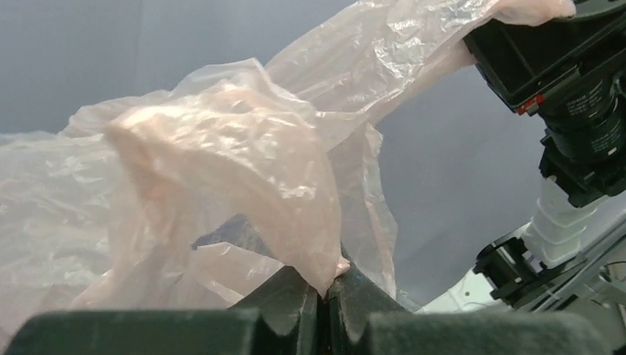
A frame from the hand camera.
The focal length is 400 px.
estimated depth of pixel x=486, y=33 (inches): 11.1
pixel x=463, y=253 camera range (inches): 32.3
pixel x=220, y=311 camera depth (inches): 1.3
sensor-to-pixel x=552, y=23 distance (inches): 10.5
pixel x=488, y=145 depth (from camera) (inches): 27.8
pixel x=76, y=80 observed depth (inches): 32.1
